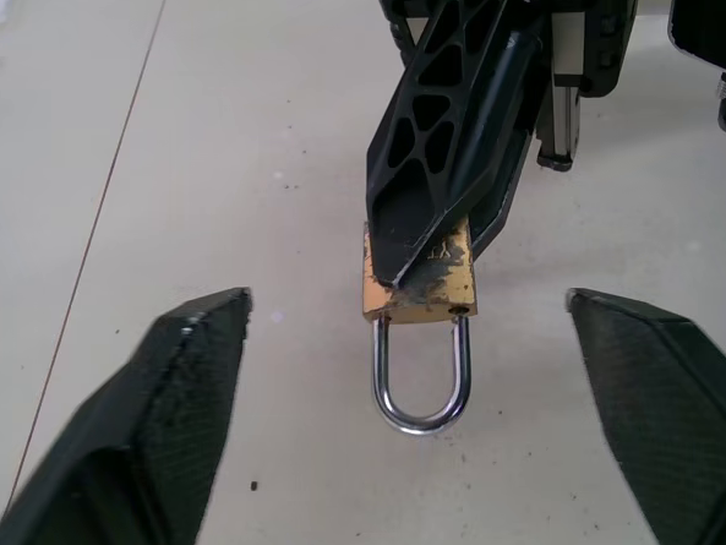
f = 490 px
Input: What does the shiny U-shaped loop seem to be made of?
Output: Polished metal, probably steel
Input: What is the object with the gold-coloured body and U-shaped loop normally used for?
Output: It is used to lock things such as doors, gates or lockers shut.
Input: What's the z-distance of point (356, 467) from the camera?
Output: Around 166 mm
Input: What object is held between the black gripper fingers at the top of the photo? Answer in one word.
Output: Padlock
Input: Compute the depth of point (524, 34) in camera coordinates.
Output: Around 112 mm
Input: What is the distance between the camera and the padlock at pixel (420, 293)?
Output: Around 102 mm
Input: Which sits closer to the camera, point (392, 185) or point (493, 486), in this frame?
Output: Point (392, 185)
